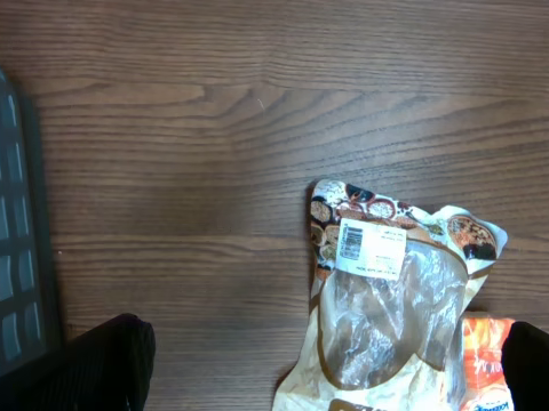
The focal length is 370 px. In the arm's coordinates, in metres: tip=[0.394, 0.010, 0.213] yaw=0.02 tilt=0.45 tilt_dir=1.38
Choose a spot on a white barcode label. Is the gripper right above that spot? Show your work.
White barcode label: at (371, 249)
Going straight down, the gripper lands at: (297, 242)
Gap right in the picture ≈ 0.052 m
Gap up in the picture ≈ 0.000 m
Picture right, in the arm's axes = (cos(yaw), sin(yaw)) = (cos(0.02), sin(0.02)) = (1.000, 0.020)
Picture up, in the arm's axes = (-sin(yaw), cos(yaw)) = (-0.020, 1.000)
Move = gap right · picture right + gap up · picture up = 0.052 · (1.000, 0.020) + 0.000 · (-0.020, 1.000) = (0.052, 0.001) m
Goal = tip + move = (0.394, 0.010) + (0.052, 0.001) = (0.446, 0.011) m
Length of the move = √(0.052² + 0.001²) = 0.052 m
Lined up (within 0.02 m)? 0.052 ≥ 0.02, so no
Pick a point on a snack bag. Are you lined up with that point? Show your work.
Snack bag: at (400, 256)
Going straight down, the gripper lands at: (297, 242)
Gap right in the picture ≈ 0.074 m
Gap up in the picture ≈ -0.004 m
Picture right, in the arm's axes = (cos(yaw), sin(yaw)) = (cos(0.02), sin(0.02)) = (1.000, 0.020)
Picture up, in the arm's axes = (-sin(yaw), cos(yaw)) = (-0.020, 1.000)
Move = gap right · picture right + gap up · picture up = 0.074 · (1.000, 0.020) + (-0.004) · (-0.020, 1.000) = (0.074, -0.003) m
Goal = tip + move = (0.394, 0.010) + (0.074, -0.003) = (0.468, 0.007) m
Length of the move = √(0.074² + (-0.003)²) = 0.074 m
Lined up (within 0.02 m)? 0.074 ≥ 0.02, so no
